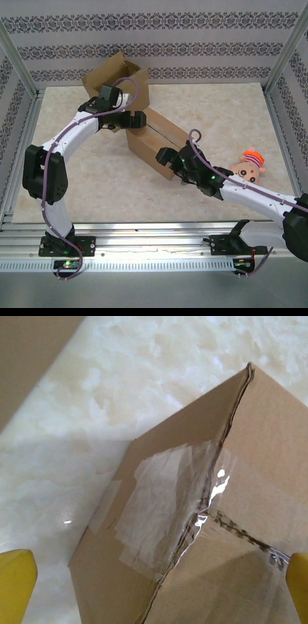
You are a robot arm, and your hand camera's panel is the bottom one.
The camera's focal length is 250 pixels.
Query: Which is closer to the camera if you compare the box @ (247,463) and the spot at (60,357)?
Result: The box @ (247,463)
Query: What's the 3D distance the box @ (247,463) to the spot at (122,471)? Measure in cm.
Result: Approx. 14.0 centimeters
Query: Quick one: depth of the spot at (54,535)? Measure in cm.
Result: Approx. 21.9 centimeters
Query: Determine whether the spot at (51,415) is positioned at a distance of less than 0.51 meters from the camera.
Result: Yes
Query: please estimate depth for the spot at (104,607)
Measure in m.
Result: Approx. 0.105 meters
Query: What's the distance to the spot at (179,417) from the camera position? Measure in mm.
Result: Approx. 148 millimeters
